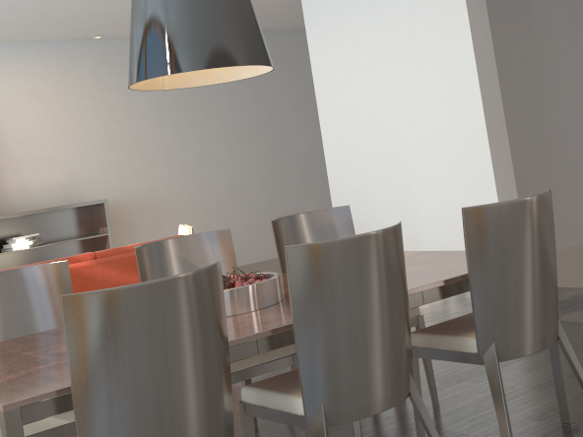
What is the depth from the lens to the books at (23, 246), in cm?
961.0
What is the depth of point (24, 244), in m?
9.59
